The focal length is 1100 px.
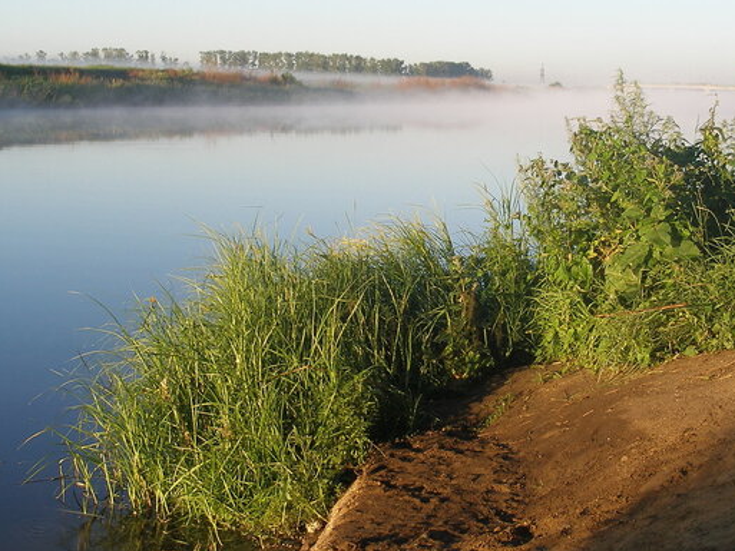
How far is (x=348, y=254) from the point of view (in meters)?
7.78

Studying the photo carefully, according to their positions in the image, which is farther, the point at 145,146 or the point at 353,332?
the point at 145,146

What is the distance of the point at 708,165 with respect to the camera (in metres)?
7.71

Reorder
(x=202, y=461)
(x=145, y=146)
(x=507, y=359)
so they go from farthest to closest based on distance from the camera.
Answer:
(x=145, y=146)
(x=507, y=359)
(x=202, y=461)

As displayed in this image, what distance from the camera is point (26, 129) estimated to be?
116 ft

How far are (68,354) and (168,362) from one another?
3311 mm

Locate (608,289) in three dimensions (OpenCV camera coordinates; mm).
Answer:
(1515, 90, 6857)

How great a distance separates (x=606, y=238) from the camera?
7140 millimetres

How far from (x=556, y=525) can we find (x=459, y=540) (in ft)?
1.52

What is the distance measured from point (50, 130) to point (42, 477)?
29.5 m

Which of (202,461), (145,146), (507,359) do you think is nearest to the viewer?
(202,461)

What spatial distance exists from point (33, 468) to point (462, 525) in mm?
3367

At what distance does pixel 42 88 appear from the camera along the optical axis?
4140 centimetres

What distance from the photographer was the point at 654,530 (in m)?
4.35

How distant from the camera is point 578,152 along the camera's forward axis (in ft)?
25.1

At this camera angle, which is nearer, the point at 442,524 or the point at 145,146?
the point at 442,524

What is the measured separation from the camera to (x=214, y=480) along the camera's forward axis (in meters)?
6.25

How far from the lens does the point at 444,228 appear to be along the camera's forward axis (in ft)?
26.7

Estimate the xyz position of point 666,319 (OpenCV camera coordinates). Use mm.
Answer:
(1828, 271, 6639)

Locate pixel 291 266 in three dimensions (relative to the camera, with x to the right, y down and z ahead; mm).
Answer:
(-527, -60, 7675)

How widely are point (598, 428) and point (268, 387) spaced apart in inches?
73.8

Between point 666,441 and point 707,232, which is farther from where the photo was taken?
point 707,232

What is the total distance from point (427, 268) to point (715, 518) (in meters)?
3.94
